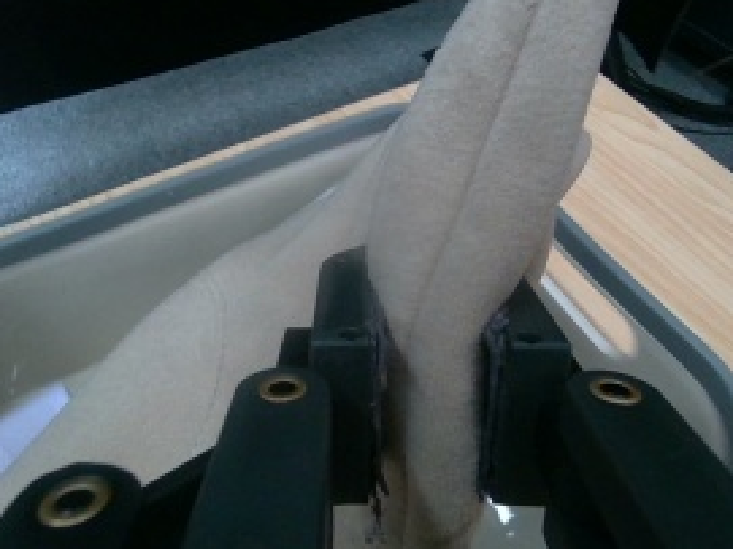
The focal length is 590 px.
Query: Looking at this photo, what's the depth of the surface at x=701, y=187?
1. 14.4 inches
2. 7.6 inches
3. 2.1 inches
4. 4.0 inches
Result: 1. 14.4 inches
Query: closest to cam between the surface at x=501, y=79 and the surface at x=96, y=66?
1. the surface at x=96, y=66
2. the surface at x=501, y=79
Result: 2. the surface at x=501, y=79
Query: Checking: how far is the surface at x=401, y=477 from my camera right now?
1. 6.6 inches
2. 2.0 inches
3. 11.9 inches
4. 3.6 inches
Result: 4. 3.6 inches
Query: Distance from camera: which is greater, the surface at x=41, y=52 or the surface at x=517, y=150?
1. the surface at x=517, y=150
2. the surface at x=41, y=52
Result: 2. the surface at x=41, y=52
